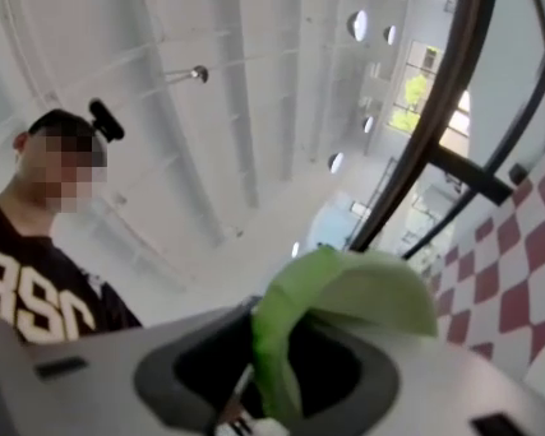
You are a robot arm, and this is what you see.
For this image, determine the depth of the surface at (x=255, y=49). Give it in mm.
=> 2704 millimetres.
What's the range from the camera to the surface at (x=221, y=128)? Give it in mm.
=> 3241 millimetres.
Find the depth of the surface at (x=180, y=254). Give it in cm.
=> 374.7 centimetres.
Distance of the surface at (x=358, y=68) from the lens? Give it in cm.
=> 482.0 centimetres.
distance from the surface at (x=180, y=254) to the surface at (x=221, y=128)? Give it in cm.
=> 265.7 centimetres.
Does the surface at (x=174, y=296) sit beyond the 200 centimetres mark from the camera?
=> Yes.
